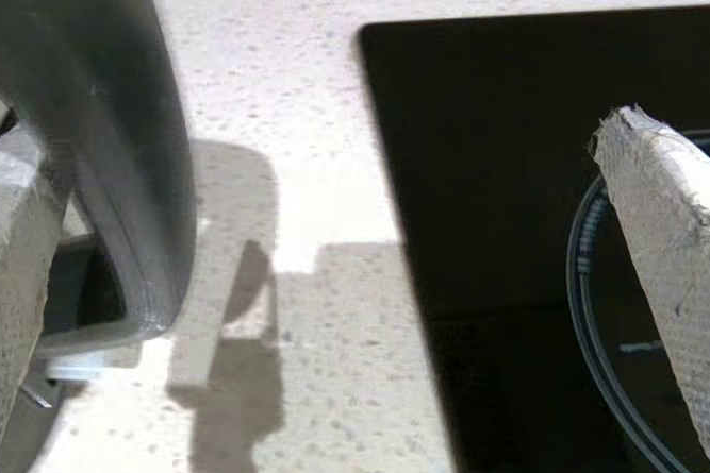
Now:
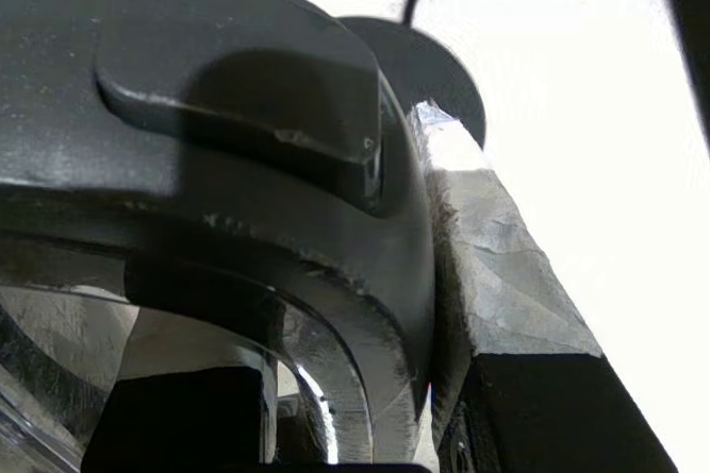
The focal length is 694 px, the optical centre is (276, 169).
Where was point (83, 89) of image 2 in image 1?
out of view
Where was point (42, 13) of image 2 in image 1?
out of view
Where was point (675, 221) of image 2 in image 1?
[374, 461]
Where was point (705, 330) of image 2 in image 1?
out of view
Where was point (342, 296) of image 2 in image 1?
on the gripper
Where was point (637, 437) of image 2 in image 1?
on the gripper
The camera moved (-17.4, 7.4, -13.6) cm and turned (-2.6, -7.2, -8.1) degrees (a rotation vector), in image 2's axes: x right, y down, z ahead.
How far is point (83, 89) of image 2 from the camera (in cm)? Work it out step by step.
Match in image 1: out of view, so can't triangulate
Depth ≈ 6.8 cm
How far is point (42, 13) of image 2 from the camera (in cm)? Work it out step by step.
Match in image 1: out of view, so can't triangulate
Depth ≈ 7.3 cm
